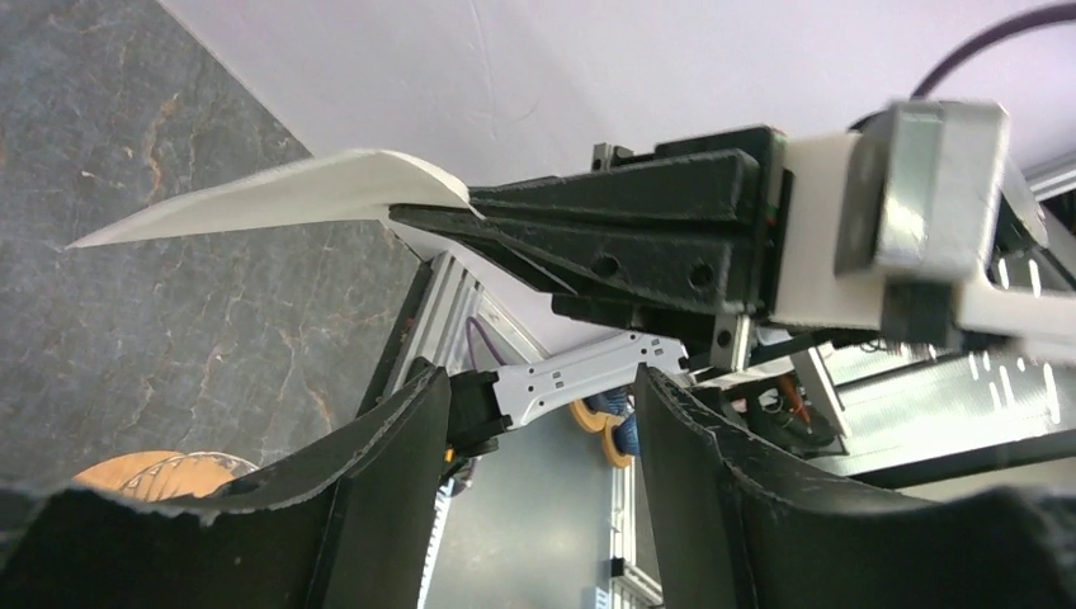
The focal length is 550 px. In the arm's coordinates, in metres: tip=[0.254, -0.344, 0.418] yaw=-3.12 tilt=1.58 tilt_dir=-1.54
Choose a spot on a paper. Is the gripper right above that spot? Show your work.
Paper: pixel (424, 184)
Where the gripper would land: (22, 597)
Offset right in the image: about -0.034 m, after correcting for the viewing angle (in raw pixels, the point is right of the landing spot)
Offset up in the image: about 0.068 m
Image right, in the arm's axes = (cos(yaw), sin(yaw)) = (cos(-3.12), sin(-3.12)) = (-1.000, -0.022)
Image up, in the arm's axes = (-sin(yaw), cos(yaw)) = (0.022, -1.000)
Move = offset right * image right + offset up * image up = -0.034 * (-1.000, -0.022) + 0.068 * (0.022, -1.000) = (0.035, -0.067) m
New position = tip + move = (0.254, -0.344) + (0.035, -0.067) = (0.289, -0.411) m
Distance to move = sqrt(0.035^2 + (-0.067)^2) = 0.076 m
Lined up (within 0.02 m)? 0.076 >= 0.02, so no
